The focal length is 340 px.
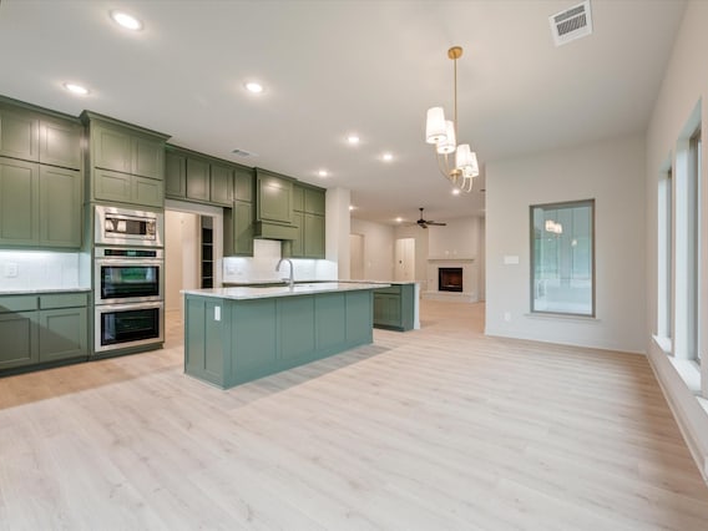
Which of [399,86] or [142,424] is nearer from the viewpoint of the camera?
[142,424]

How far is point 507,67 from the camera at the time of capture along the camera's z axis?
2.98 m

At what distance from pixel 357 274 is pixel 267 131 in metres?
8.81

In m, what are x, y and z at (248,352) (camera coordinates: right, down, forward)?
(-1.03, 0.86, 3.34)

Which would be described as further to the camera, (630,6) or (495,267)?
(495,267)

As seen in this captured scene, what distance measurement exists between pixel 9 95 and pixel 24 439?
3.48 metres

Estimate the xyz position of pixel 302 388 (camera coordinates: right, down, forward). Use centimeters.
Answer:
(-48, 116, 318)

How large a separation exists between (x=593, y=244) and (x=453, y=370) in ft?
9.76

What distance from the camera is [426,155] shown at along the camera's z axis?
5.33 metres

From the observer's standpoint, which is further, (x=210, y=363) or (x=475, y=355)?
(x=475, y=355)

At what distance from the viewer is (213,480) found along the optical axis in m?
1.80

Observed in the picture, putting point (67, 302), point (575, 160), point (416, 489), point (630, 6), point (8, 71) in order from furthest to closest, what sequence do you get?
point (575, 160) > point (67, 302) > point (8, 71) > point (630, 6) > point (416, 489)

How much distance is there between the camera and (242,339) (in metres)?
3.28

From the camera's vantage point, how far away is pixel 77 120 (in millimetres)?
4100

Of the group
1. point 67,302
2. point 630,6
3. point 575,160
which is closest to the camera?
point 630,6

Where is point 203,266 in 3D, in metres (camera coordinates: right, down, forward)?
(-3.31, 0.02, 7.50)

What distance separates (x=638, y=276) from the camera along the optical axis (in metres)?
4.45

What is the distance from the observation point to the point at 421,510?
157cm

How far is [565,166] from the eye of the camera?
4.99 meters

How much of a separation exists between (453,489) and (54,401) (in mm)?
3256

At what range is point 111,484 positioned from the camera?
178cm

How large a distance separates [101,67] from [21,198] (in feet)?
6.12

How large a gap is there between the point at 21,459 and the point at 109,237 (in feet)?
9.00
